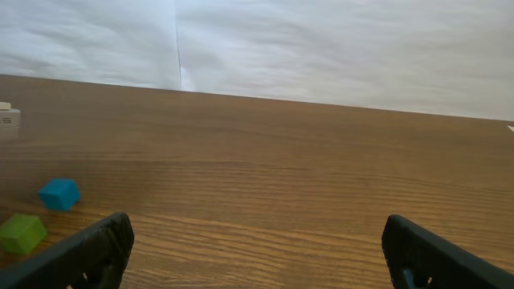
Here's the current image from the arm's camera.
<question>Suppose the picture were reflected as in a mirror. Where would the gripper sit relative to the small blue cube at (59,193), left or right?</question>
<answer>left</answer>
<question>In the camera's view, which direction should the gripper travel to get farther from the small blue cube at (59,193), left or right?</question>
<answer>right</answer>
